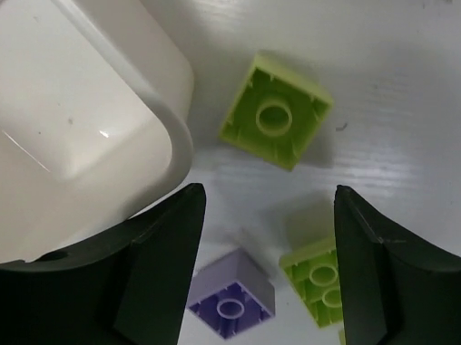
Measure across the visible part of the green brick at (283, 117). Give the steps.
Real span ≈ 3.1 cm
Opposite edges: (238, 94), (315, 133)
Apparent span = sqrt((315 - 238)^2 + (133 - 94)^2) = 86 px
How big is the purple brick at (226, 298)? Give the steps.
Real span ≈ 3.8 cm
Opposite edges: (196, 315), (265, 277)
Apparent span = sqrt((265 - 196)^2 + (315 - 277)^2) = 79 px
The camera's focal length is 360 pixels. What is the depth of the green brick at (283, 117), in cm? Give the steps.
Depth = focal length * real span / apparent span = 360 * 3.1 / 86 = 13.0 cm
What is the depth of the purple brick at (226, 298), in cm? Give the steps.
Depth = focal length * real span / apparent span = 360 * 3.8 / 79 = 17.3 cm
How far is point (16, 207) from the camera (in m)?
0.166
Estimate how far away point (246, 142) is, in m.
0.133
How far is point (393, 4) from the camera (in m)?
0.132
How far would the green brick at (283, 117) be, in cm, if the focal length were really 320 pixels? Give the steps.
Depth = focal length * real span / apparent span = 320 * 3.1 / 86 = 11.5 cm
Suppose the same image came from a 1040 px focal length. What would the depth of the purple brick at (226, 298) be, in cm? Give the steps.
Depth = focal length * real span / apparent span = 1040 * 3.8 / 79 = 50.0 cm
